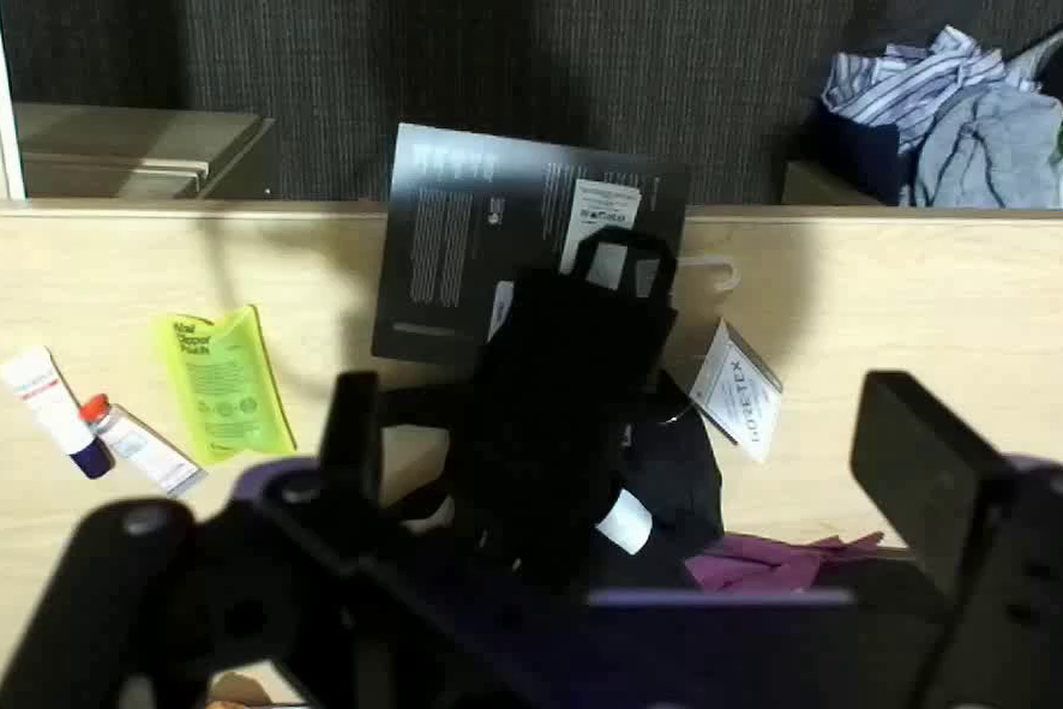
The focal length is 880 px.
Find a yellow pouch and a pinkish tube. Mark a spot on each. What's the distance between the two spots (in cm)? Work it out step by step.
Yellow pouch: pixel (227, 383), depth ≈ 49.4 cm
Pinkish tube: pixel (149, 449), depth ≈ 52.2 cm
Gap in the image plane ≈ 6.8 cm
Depth gap = 52.2 - 49.4 = 2.8 cm
Distance = √(gap in the image plane² + depth gap²) = √(6.8² + 2.8²) = 7.4 cm
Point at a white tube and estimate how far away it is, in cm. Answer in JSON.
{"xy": [48, 401], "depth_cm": 50.2}
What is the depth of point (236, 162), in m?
0.934
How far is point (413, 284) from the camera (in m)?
0.479
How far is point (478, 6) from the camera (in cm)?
117.4
